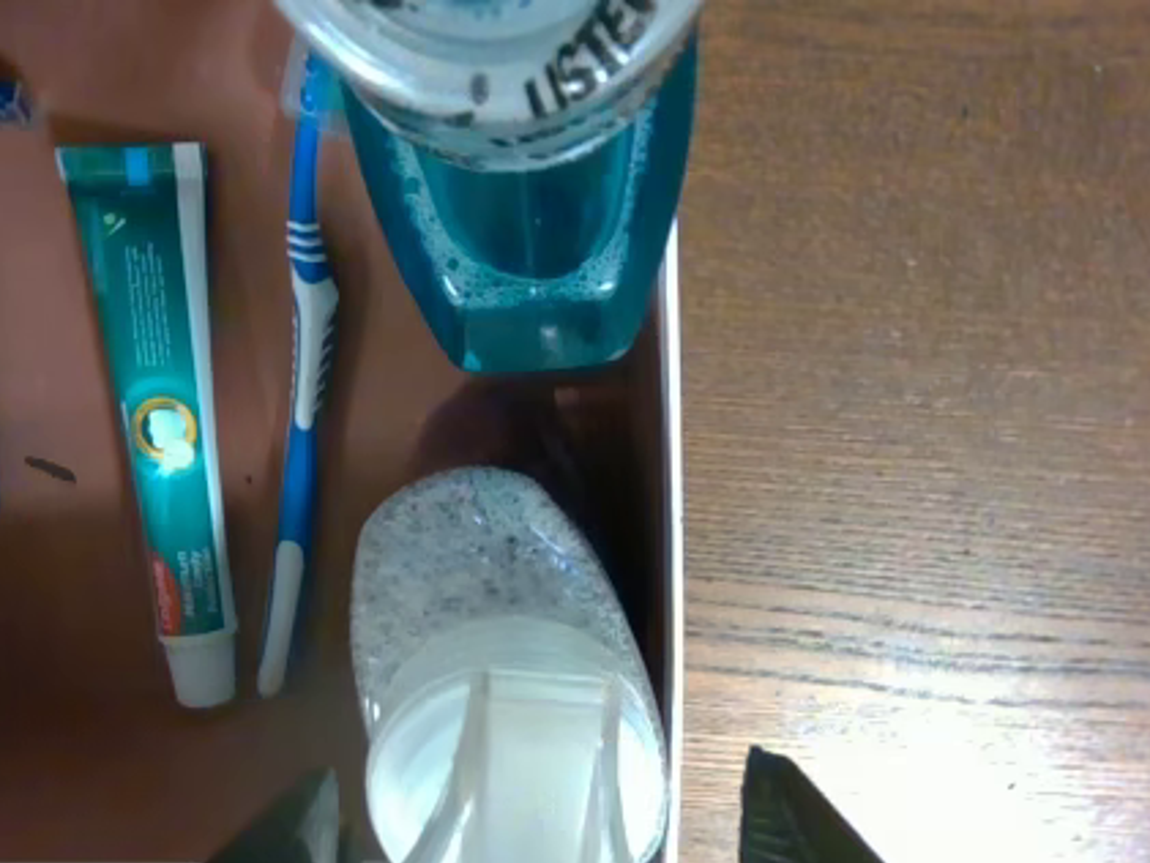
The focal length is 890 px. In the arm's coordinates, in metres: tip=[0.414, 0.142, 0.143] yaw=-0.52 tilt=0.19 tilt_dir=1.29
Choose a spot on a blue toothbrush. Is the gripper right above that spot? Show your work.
Blue toothbrush: at (310, 271)
Where the gripper would land: (534, 484)
Gap right in the picture ≈ -0.055 m
Gap up in the picture ≈ 0.056 m
Picture right, in the arm's axes = (cos(yaw), sin(yaw)) = (cos(-0.52), sin(-0.52)) = (0.868, -0.497)
Picture up, in the arm's axes = (-sin(yaw), cos(yaw)) = (0.497, 0.868)
Move = gap right × picture right + gap up × picture up = -0.055 × (0.868, -0.497) + 0.056 × (0.497, 0.868) = (-0.020, 0.076) m
Target = tip + move = (0.414, 0.142) + (-0.020, 0.076) = (0.394, 0.218) m
Length of the move = √((-0.020)² + 0.076²) = 0.079 m
Lined up (within 0.02 m)? 0.079 ≥ 0.02, so no
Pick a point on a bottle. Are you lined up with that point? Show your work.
Bottle: at (517, 96)
Where the gripper would land: (534, 484)
Gap right in the picture ≈ 0.002 m
Gap up in the picture ≈ 0.068 m
Picture right, in the arm's axes = (cos(yaw), sin(yaw)) = (cos(-0.52), sin(-0.52)) = (0.868, -0.497)
Picture up, in the arm's axes = (-sin(yaw), cos(yaw)) = (0.497, 0.868)
Move = gap right × picture right + gap up × picture up = 0.002 × (0.868, -0.497) + 0.068 × (0.497, 0.868) = (0.036, 0.058) m
Target = tip + move = (0.414, 0.142) + (0.036, 0.058) = (0.450, 0.200) m
Length of the move = √(0.036² + 0.058²) = 0.068 m
Lined up (within 0.02 m)? 0.068 ≥ 0.02, so no
